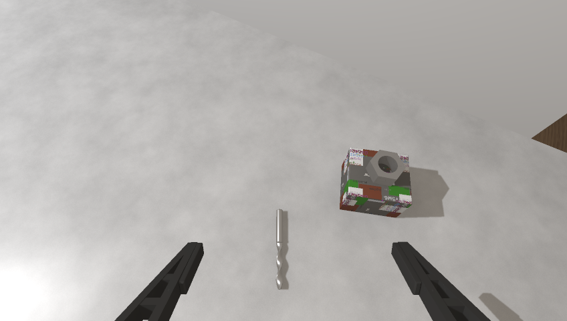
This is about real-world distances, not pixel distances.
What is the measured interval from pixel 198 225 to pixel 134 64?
0.291m

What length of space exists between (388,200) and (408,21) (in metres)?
0.434

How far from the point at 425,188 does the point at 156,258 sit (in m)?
0.324

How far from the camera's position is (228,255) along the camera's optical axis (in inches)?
11.82

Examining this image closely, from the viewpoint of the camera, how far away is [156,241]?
0.306 m

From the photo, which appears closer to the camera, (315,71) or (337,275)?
(337,275)

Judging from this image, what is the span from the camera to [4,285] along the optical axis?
280 millimetres

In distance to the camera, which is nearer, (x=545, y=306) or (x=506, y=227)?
(x=545, y=306)

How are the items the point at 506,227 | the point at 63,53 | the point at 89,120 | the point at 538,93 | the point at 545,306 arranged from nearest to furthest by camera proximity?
1. the point at 545,306
2. the point at 506,227
3. the point at 89,120
4. the point at 63,53
5. the point at 538,93

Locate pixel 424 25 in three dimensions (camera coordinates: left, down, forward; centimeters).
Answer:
(-27.4, -26.2, 54.1)

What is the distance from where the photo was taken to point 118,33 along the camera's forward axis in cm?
47.3

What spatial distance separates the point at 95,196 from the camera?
329mm

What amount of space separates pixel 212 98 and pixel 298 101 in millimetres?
127

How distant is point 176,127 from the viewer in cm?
38.1

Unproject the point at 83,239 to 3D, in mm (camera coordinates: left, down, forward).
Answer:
(220, 86, 305)

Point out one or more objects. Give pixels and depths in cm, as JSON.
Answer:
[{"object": "nut", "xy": [390, 162], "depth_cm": 30.0}, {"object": "box", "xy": [370, 192], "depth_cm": 29.0}]

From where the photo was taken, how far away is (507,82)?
0.543 metres

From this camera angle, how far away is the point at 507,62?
517 mm
